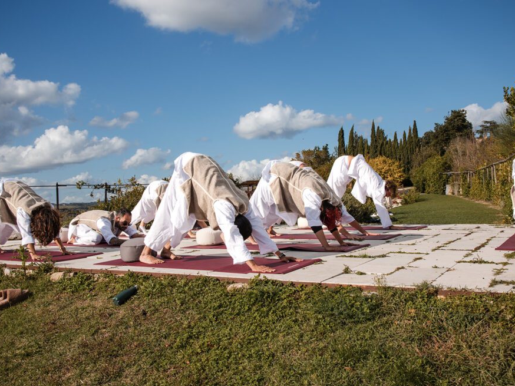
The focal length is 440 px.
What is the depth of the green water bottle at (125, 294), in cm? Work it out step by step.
Opposite edges: (113, 303), (138, 287)
True span ≈ 26.7 cm
Apparent span = sqrt((138 - 113)^2 + (303 - 287)^2) = 30 px
Depth = focal length * true span / apparent span = 440 * 26.7 / 30 = 391.6 cm
